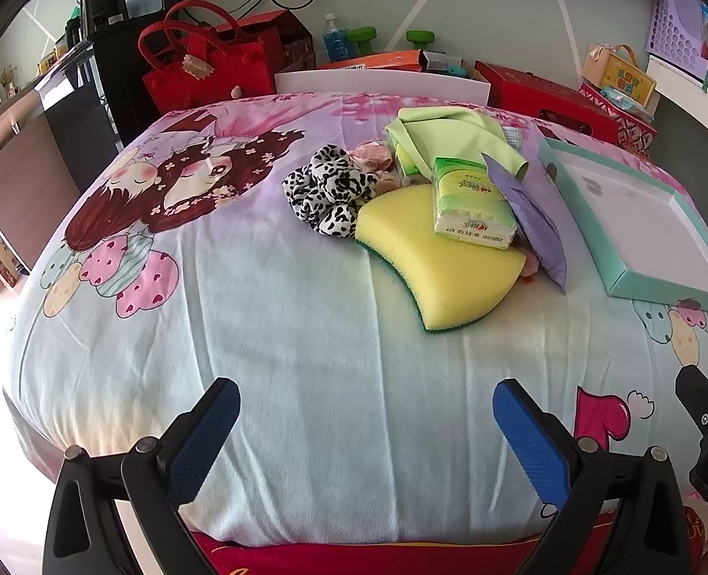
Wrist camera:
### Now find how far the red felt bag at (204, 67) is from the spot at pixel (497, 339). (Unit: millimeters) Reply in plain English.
About 632 mm.

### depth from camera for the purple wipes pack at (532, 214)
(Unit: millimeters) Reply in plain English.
143 mm from the camera.

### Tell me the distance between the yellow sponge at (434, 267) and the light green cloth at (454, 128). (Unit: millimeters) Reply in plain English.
128 mm or so.

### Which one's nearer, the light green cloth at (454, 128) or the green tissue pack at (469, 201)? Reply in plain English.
The closer one is the green tissue pack.

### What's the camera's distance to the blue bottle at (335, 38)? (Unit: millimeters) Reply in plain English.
Looks like 561 mm.

